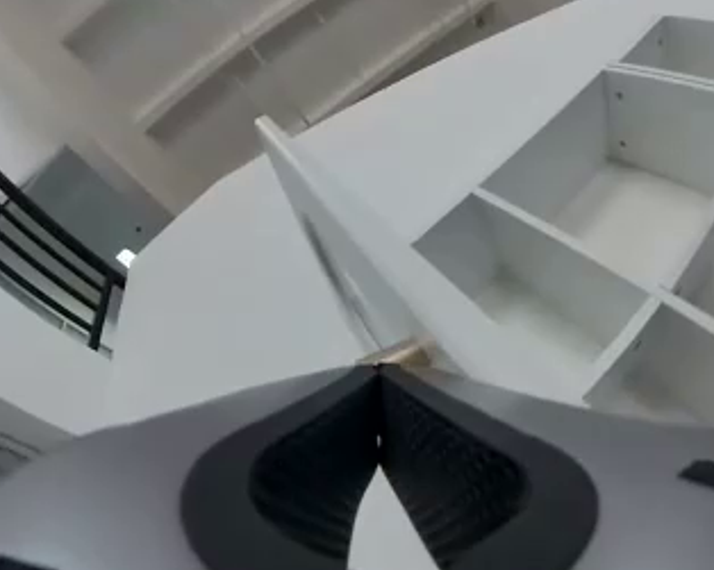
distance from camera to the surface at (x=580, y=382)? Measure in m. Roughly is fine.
0.3 meters.
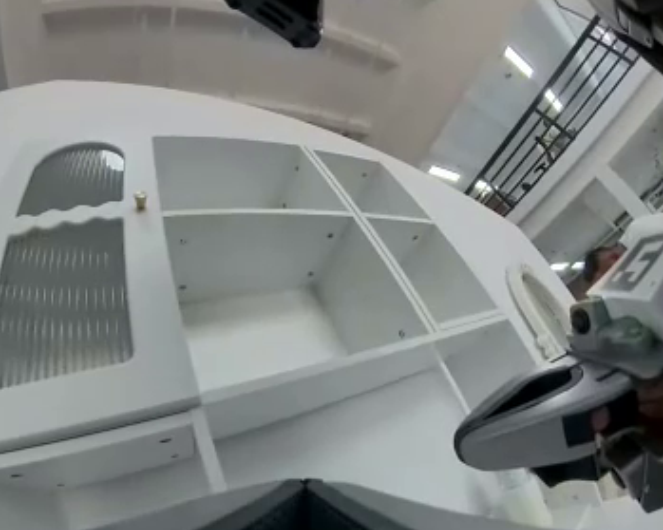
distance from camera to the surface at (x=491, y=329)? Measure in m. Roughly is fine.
0.6 meters.
